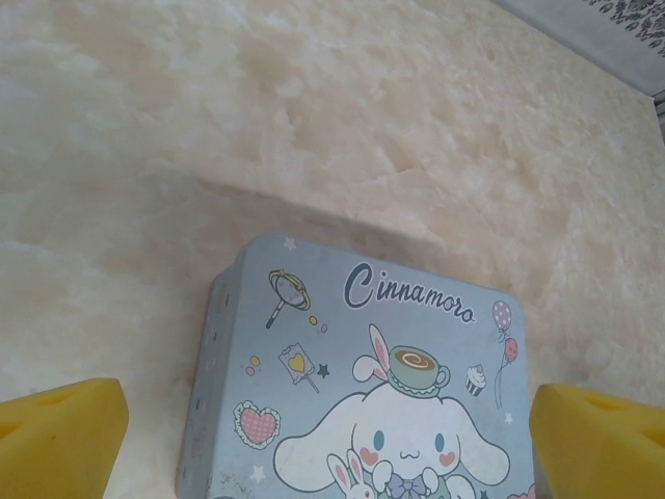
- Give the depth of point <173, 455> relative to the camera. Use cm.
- 20.5 cm.
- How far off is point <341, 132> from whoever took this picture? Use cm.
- 31.2 cm.
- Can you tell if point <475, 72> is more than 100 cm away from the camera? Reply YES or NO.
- NO.
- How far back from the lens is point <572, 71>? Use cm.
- 52.3 cm.
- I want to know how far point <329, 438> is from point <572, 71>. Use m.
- 0.568 m.
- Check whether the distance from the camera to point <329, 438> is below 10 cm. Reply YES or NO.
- NO.
